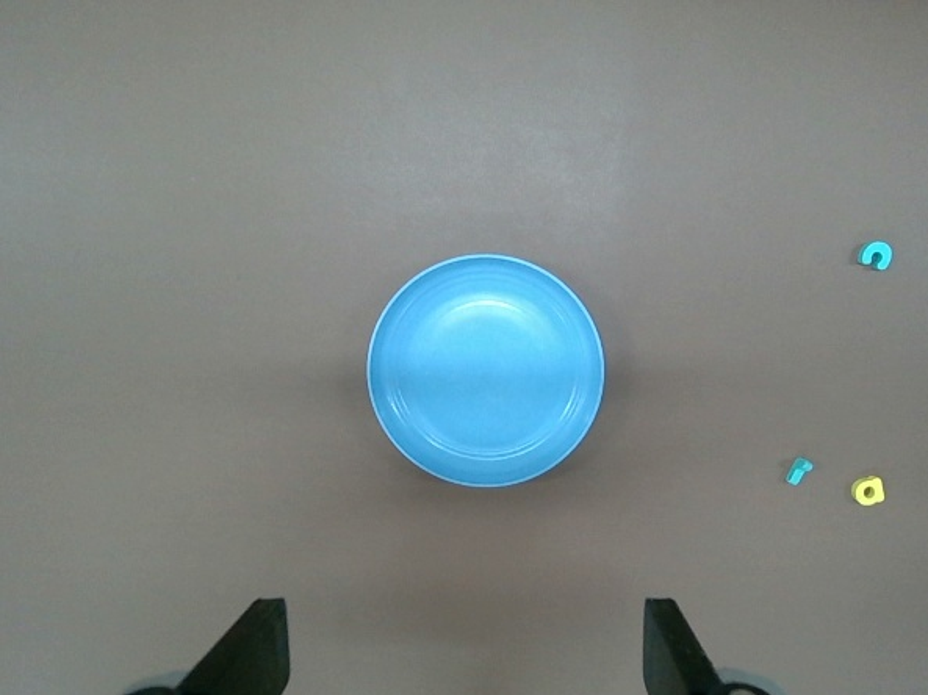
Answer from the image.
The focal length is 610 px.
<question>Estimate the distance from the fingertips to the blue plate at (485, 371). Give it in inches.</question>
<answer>14.5 in</answer>
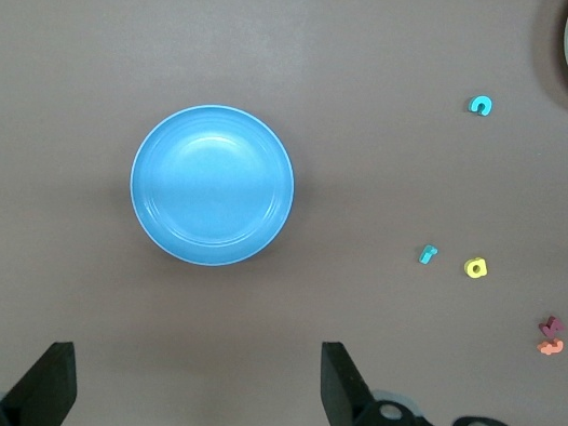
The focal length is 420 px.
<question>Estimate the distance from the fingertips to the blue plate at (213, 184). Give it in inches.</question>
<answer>14.5 in</answer>
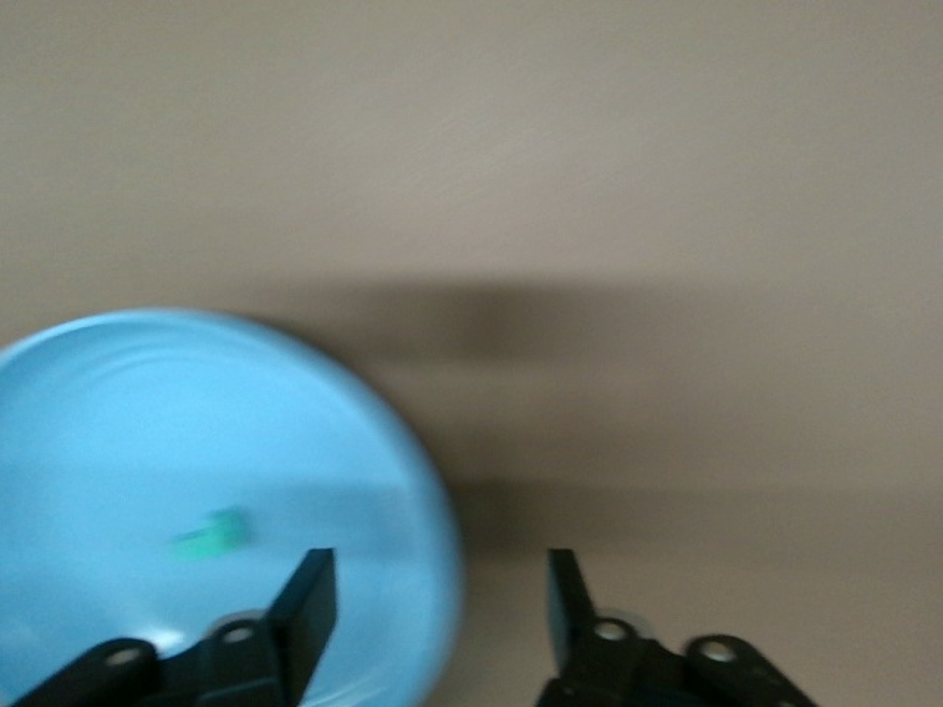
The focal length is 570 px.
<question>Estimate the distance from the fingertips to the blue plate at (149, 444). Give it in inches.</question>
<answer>5.0 in</answer>
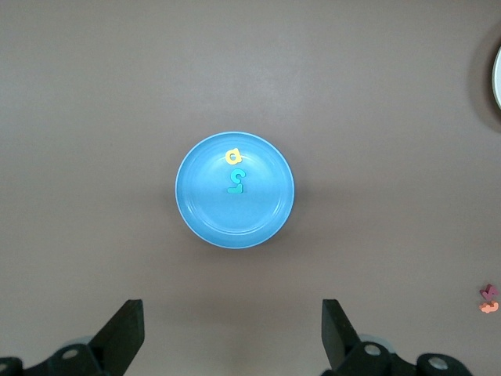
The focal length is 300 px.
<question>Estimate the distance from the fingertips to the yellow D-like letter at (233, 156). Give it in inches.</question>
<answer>14.5 in</answer>
